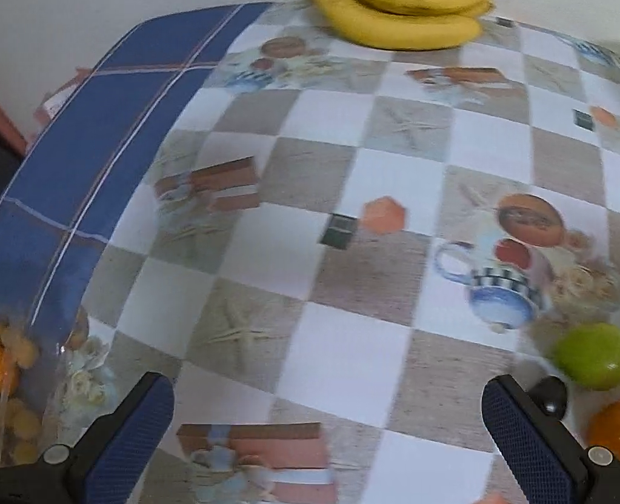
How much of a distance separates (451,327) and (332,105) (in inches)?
7.86

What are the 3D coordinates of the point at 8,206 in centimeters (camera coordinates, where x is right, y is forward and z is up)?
(-37.0, 34.4, 5.9)

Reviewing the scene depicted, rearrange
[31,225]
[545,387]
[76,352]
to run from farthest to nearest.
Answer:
[31,225], [76,352], [545,387]

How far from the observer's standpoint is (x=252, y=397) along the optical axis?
20.5 cm

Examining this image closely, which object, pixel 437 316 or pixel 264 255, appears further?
pixel 264 255

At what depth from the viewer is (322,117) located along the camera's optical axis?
28.8 centimetres

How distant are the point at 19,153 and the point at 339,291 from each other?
4.744 ft

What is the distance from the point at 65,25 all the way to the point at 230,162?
24.46 inches

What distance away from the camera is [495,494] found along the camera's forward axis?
0.15 m

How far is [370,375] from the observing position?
0.20 meters

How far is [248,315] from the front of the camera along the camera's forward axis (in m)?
0.23

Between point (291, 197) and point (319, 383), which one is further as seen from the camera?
point (291, 197)

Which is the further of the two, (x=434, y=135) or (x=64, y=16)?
(x=64, y=16)

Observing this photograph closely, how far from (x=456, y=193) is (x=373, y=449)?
0.561ft

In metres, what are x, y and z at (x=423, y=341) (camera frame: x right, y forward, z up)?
(0.065, 0.202, -0.051)

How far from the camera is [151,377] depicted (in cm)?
9.7

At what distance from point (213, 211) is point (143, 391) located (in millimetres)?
191

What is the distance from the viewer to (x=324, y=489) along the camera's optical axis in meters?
0.17

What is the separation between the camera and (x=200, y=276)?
0.25m

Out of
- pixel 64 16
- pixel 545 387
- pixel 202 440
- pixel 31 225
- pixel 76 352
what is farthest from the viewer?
pixel 64 16

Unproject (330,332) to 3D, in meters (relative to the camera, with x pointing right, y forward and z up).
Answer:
(0.012, 0.214, -0.047)

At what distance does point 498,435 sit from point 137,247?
0.27 metres

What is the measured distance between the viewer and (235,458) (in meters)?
0.19
